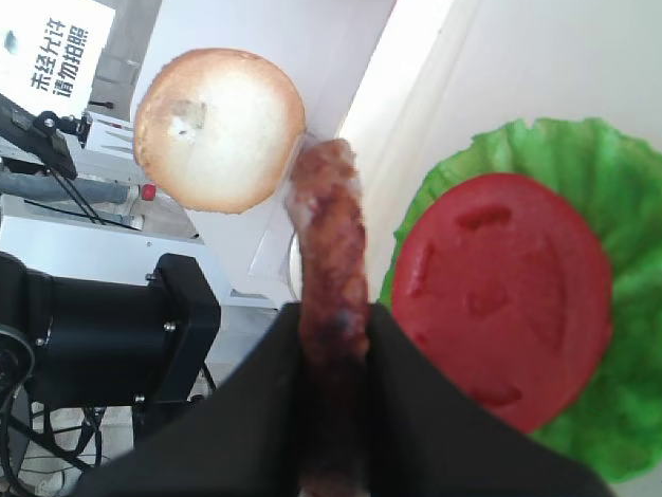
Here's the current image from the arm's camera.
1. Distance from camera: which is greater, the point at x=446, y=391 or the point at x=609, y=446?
the point at x=609, y=446
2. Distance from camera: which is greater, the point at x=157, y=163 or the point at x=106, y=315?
the point at x=106, y=315
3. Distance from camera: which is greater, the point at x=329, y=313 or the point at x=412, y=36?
the point at x=412, y=36
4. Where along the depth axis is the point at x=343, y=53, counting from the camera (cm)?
29.1 centimetres
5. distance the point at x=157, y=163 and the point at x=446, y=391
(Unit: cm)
23.2 centimetres
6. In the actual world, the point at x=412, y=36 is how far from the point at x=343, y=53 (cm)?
6.0 centimetres
